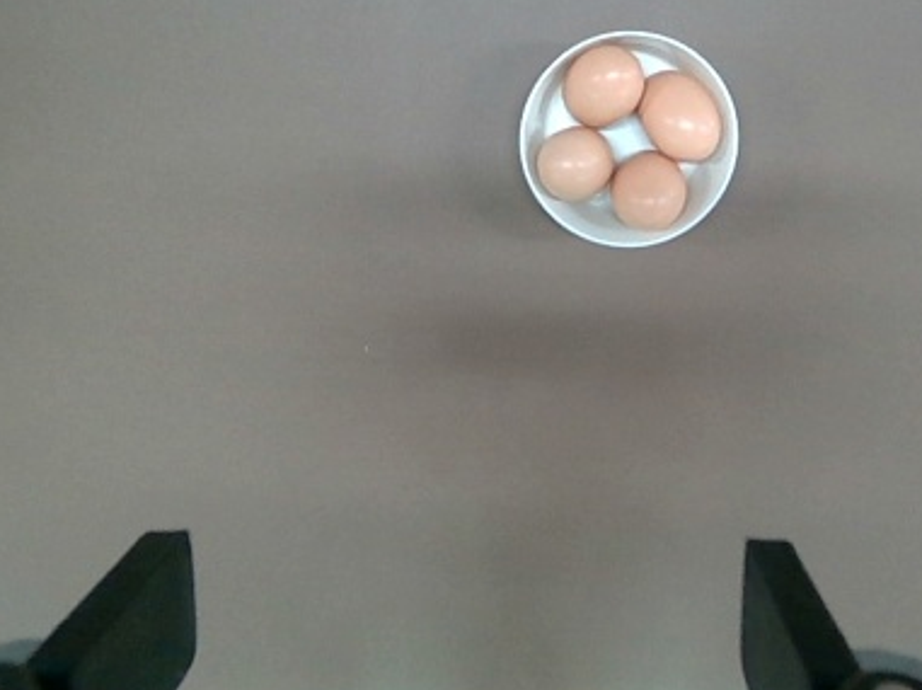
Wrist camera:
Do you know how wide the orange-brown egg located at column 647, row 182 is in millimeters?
40 mm.
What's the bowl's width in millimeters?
123 mm.
